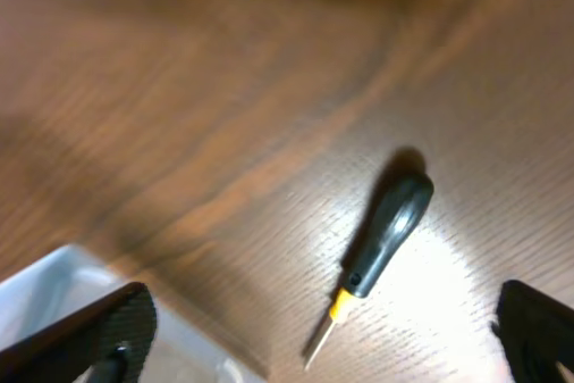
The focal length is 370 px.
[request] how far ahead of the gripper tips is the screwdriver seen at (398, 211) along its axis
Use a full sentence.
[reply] In the gripper's forward direction, the gap from the tips to the screwdriver seen at (398, 211) measures 82 millimeters.
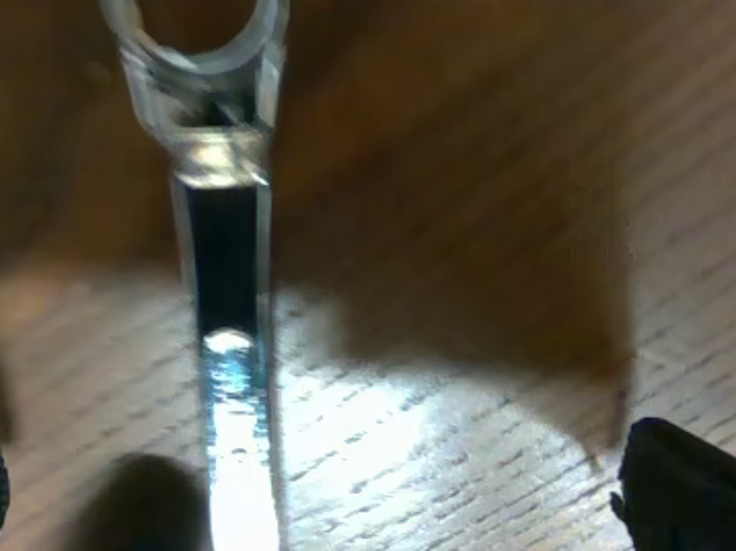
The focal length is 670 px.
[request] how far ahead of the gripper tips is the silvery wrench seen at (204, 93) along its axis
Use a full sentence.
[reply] In the gripper's forward direction, the gap from the tips to the silvery wrench seen at (204, 93) measures 6 millimeters.
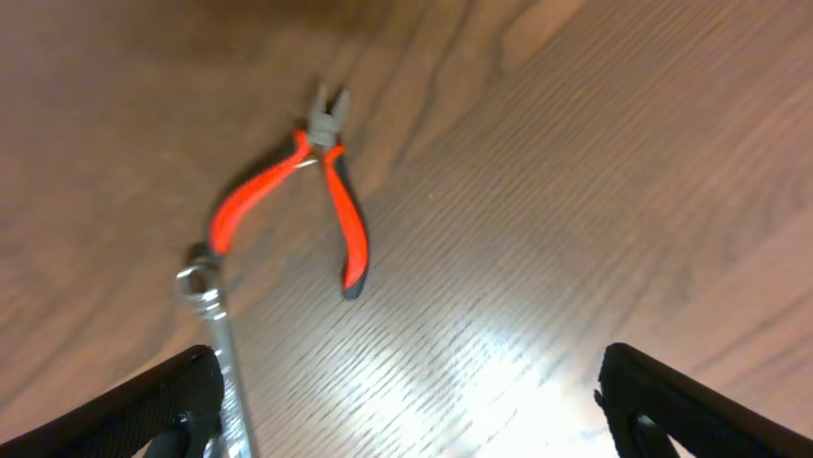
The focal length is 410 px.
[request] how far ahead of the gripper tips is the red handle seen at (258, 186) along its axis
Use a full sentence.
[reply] In the gripper's forward direction, the gap from the tips to the red handle seen at (258, 186) measures 125 millimeters.
